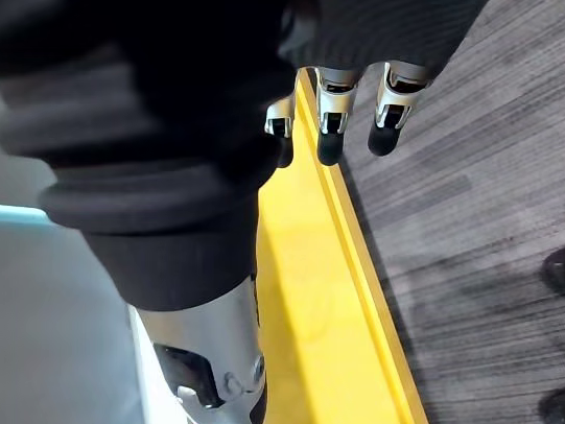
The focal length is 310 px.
From the viewpoint of this photo, the surface at (x=295, y=302) is 51.1 centimeters away.
Of the surface at (x=449, y=19) and the surface at (x=403, y=193), the one with the larger depth is the surface at (x=403, y=193).
Measured from the camera, the surface at (x=499, y=163) is 56.1 centimeters away.
